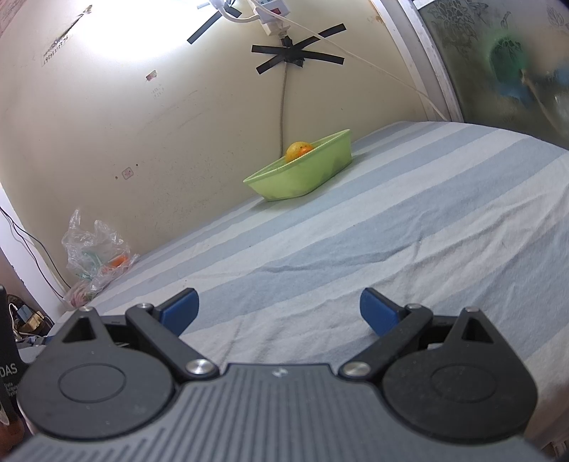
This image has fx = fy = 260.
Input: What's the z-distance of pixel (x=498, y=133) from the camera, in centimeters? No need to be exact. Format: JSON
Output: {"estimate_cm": 24}
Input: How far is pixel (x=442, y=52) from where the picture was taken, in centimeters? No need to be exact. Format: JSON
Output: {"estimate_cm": 39}
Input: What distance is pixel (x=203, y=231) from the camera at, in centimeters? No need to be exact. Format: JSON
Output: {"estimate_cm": 53}
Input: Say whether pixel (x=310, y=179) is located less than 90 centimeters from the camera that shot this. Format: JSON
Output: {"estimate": true}
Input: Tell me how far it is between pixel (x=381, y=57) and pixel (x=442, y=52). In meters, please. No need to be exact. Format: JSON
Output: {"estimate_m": 0.15}
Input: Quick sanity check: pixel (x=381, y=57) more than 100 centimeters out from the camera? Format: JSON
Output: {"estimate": false}
